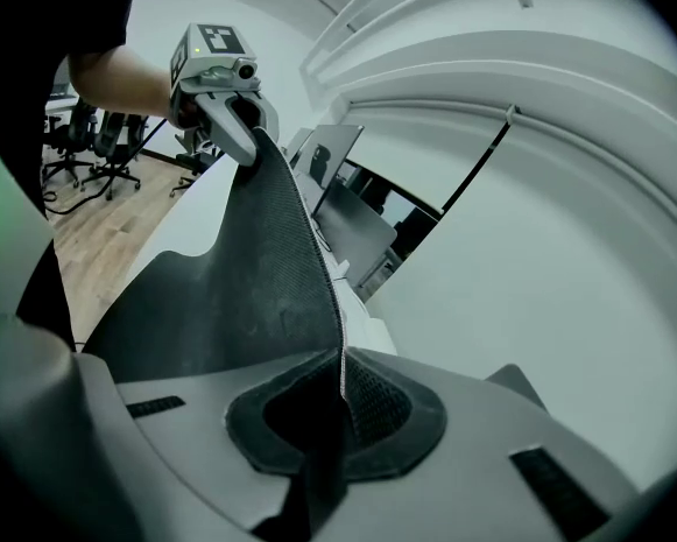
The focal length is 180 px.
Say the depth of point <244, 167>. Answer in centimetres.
Roughly 15.8 cm.
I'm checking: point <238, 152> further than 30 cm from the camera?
No
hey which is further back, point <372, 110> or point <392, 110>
Point <372, 110>, I'd say.
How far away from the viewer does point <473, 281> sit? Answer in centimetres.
Somewhere near 53.2 cm.
